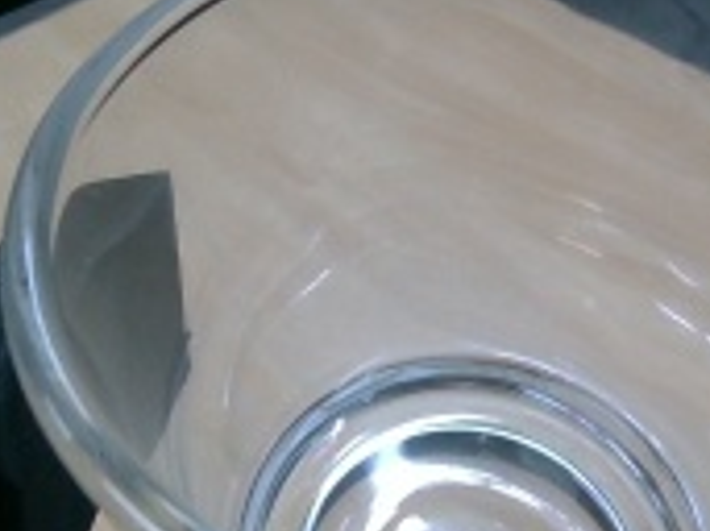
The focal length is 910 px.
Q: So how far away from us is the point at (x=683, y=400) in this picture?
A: Approx. 12.3 cm.
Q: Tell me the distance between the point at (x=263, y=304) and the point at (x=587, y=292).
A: Approx. 4.9 cm.
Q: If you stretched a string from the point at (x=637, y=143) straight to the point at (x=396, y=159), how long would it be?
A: Approx. 3.6 cm.
